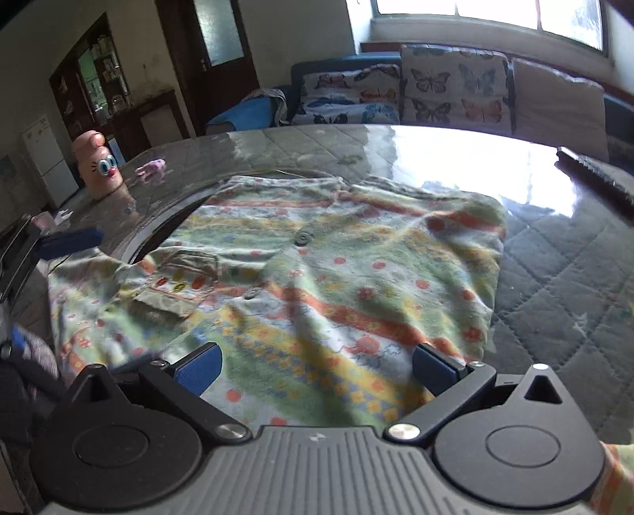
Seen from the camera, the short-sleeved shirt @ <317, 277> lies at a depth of 214 millimetres.
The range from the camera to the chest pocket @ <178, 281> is 246 millimetres.
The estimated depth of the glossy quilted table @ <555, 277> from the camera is 175 millimetres.
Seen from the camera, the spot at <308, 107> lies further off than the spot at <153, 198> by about 1081 millimetres.
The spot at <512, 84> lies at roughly 1046 millimetres from the camera.
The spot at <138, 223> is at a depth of 358 millimetres.
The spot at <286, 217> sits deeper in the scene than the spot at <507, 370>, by 151 millimetres.
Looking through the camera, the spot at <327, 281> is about 209 millimetres away.
